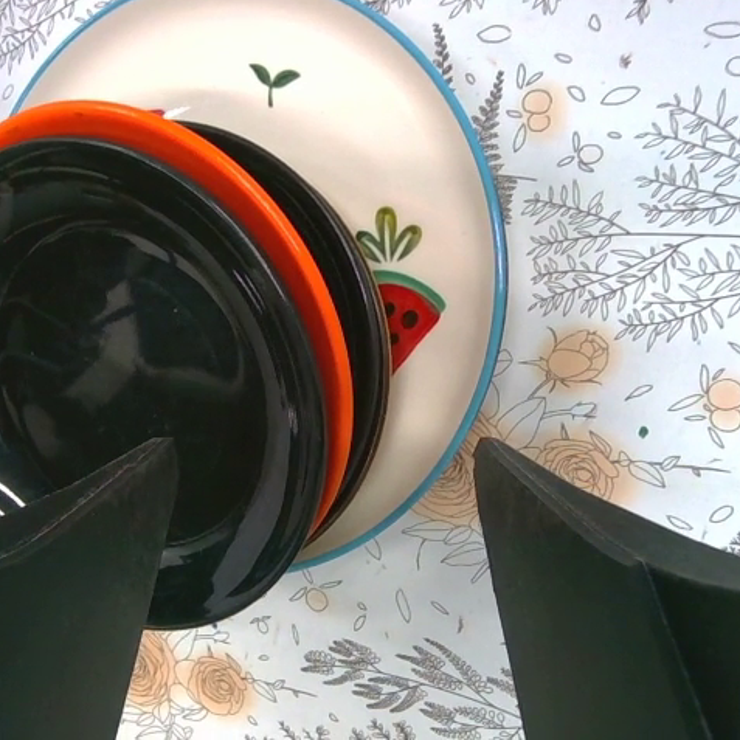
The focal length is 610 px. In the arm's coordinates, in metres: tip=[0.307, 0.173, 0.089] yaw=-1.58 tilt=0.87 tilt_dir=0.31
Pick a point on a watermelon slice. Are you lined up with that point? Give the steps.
Watermelon slice: at (413, 306)
Going straight down, the gripper lands at: (337, 445)
Error right in the image ~ 0.009 m
Error up in the image ~ 0.038 m
Image right, in the arm's axes = (cos(yaw), sin(yaw)) = (cos(-1.58), sin(-1.58)) = (-0.009, -1.000)
Image up, in the arm's axes = (-sin(yaw), cos(yaw)) = (1.000, -0.009)
Move = error right * image right + error up * image up = 0.009 * (-0.009, -1.000) + 0.038 * (1.000, -0.009) = (0.038, -0.009) m
Goal = tip + move = (0.307, 0.173) + (0.038, -0.009) = (0.345, 0.164) m
Length of the move = sqrt(0.038**2 + (-0.009)**2) = 0.039 m
Lined up (within 0.02 m)? 0.039 >= 0.02, so no
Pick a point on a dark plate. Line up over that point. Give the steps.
Dark plate: at (127, 320)
Going straight down, the gripper lands at: (337, 445)
Error right in the image ~ -0.066 m
Error up in the image ~ 0.033 m
Image right, in the arm's axes = (cos(yaw), sin(yaw)) = (cos(-1.58), sin(-1.58)) = (-0.009, -1.000)
Image up, in the arm's axes = (-sin(yaw), cos(yaw)) = (1.000, -0.009)
Move = error right * image right + error up * image up = -0.066 * (-0.009, -1.000) + 0.033 * (1.000, -0.009) = (0.034, 0.066) m
Goal = tip + move = (0.307, 0.173) + (0.034, 0.066) = (0.341, 0.239) m
Length of the move = sqrt(0.034**2 + 0.066**2) = 0.074 m
Lined up already (within 0.02 m)? 0.074 >= 0.02, so no
